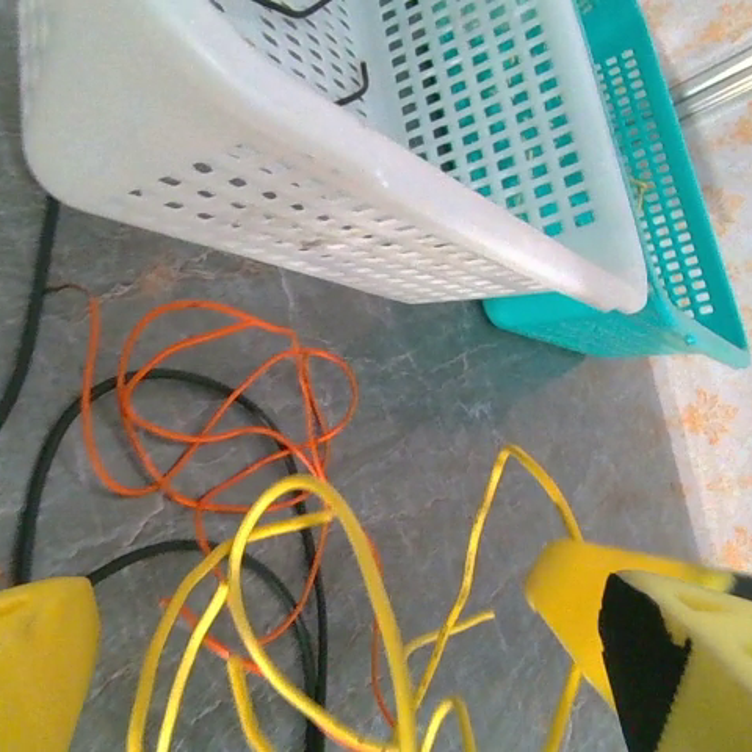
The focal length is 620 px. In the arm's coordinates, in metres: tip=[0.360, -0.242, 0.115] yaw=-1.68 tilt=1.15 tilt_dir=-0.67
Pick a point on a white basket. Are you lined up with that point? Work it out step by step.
White basket: at (184, 118)
Where the gripper would land, going straight down: (47, 626)
Offset right in the image ≈ -0.030 m (as if seen from straight overhead; perspective puts the point's pixel right of the landing spot)
Offset up in the image ≈ 0.088 m
Image right, in the arm's axes = (cos(yaw), sin(yaw)) = (cos(-1.68), sin(-1.68)) = (-0.109, -0.994)
Image up, in the arm's axes = (-sin(yaw), cos(yaw)) = (0.994, -0.109)
Move = offset right × image right + offset up × image up = -0.030 × (-0.109, -0.994) + 0.088 × (0.994, -0.109) = (0.091, 0.020) m
New position = tip + move = (0.360, -0.242) + (0.091, 0.020) = (0.451, -0.222) m
Distance to move = √(0.091² + 0.020²) = 0.093 m
Lined up (within 0.02 m)? 0.093 ≥ 0.02, so no
